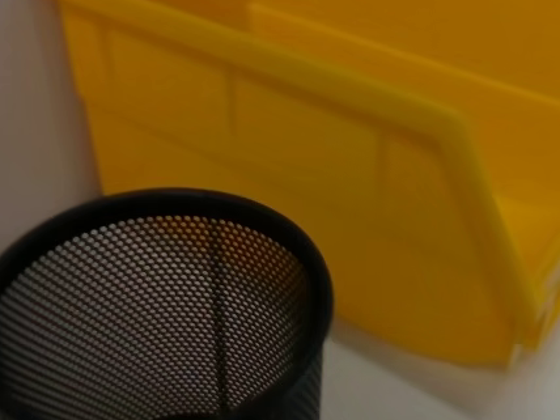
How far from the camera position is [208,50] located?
0.27 meters

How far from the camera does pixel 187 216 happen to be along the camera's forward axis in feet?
0.72

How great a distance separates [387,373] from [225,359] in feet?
0.25

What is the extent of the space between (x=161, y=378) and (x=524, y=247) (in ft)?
0.59

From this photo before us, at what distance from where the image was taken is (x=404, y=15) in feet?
1.19

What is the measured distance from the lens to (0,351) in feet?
0.64

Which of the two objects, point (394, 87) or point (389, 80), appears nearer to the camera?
point (394, 87)

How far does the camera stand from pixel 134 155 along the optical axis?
1.111ft

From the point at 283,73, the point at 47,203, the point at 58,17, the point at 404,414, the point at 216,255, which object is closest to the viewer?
the point at 216,255

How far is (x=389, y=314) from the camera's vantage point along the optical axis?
29.6 centimetres

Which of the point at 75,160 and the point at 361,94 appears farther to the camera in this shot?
the point at 75,160

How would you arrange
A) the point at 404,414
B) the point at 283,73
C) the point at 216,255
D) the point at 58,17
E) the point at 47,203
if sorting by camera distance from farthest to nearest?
the point at 47,203 > the point at 58,17 > the point at 404,414 > the point at 283,73 > the point at 216,255

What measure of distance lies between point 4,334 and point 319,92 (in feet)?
0.38

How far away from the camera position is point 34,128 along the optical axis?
338 mm

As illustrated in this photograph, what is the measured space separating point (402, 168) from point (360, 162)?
0.02 m

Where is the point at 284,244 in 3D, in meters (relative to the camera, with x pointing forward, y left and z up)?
(0.209, -0.001, -0.009)

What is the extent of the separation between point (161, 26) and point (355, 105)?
79 millimetres

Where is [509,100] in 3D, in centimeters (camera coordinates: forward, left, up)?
(35.0, -10.2, 4.9)

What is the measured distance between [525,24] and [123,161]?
180 millimetres

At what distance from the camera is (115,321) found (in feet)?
0.77

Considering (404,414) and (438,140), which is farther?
(404,414)

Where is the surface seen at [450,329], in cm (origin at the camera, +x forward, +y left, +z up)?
(27.7, -6.0, -4.2)

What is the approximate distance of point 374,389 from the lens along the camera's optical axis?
0.29 meters
